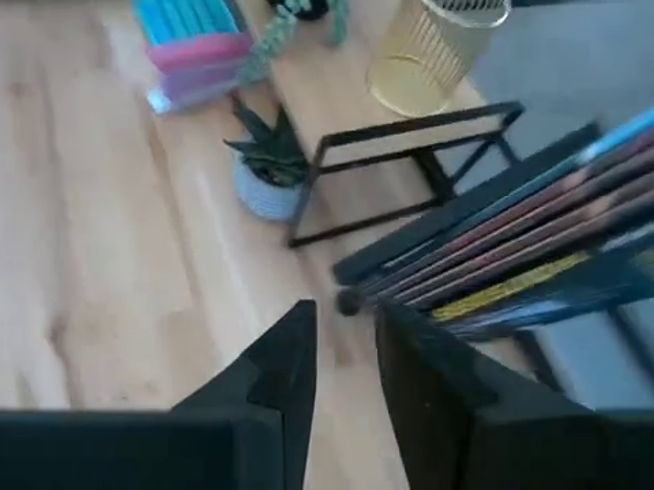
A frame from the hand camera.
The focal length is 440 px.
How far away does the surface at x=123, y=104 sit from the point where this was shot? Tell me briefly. About 20.1 inches.
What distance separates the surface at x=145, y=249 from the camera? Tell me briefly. 17.4 inches or so.
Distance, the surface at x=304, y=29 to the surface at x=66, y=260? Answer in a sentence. That's roughly 12.4 inches.
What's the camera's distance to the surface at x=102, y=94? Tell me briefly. 20.0 inches from the camera.
